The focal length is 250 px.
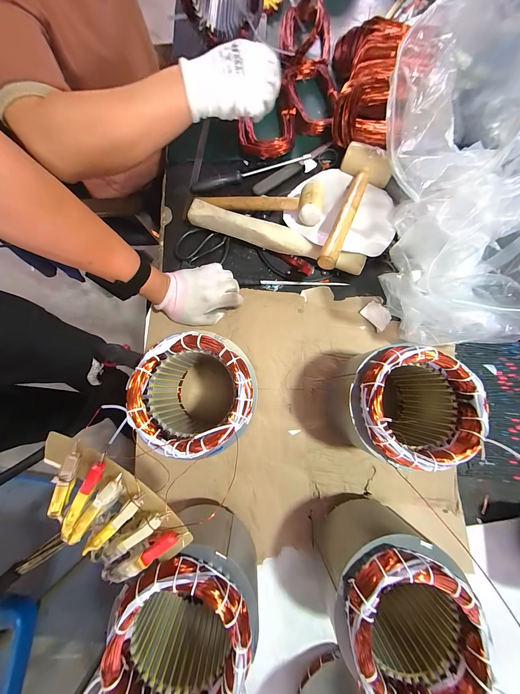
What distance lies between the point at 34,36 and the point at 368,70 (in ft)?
1.859

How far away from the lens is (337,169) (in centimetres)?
49.9

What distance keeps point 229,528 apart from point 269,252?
0.460 m

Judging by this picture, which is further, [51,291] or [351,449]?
[51,291]

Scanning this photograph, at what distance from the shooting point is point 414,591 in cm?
33.1

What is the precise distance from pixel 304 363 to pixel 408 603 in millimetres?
353

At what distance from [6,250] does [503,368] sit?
2.003m

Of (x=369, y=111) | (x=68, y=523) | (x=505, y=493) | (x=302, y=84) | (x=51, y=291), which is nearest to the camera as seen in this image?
(x=68, y=523)

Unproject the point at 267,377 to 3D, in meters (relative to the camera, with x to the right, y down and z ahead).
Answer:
(0.013, 0.054, 0.444)

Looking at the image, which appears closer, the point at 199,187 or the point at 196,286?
the point at 196,286

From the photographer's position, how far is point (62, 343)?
1.861 feet

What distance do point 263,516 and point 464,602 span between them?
0.250m

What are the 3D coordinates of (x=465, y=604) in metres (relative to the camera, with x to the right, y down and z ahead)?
(0.203, 0.254, 0.244)

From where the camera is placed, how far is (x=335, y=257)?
0.386 m

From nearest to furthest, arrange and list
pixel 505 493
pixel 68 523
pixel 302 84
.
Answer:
pixel 68 523, pixel 505 493, pixel 302 84

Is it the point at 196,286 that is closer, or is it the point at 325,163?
the point at 196,286

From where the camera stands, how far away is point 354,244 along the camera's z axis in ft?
1.543

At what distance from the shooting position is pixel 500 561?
0.390 meters

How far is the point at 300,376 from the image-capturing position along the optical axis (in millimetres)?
442

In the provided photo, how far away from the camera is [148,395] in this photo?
0.995 ft

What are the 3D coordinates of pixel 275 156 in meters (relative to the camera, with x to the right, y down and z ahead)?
(0.033, -0.407, 0.528)

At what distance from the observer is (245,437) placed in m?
0.421

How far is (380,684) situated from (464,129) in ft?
2.629
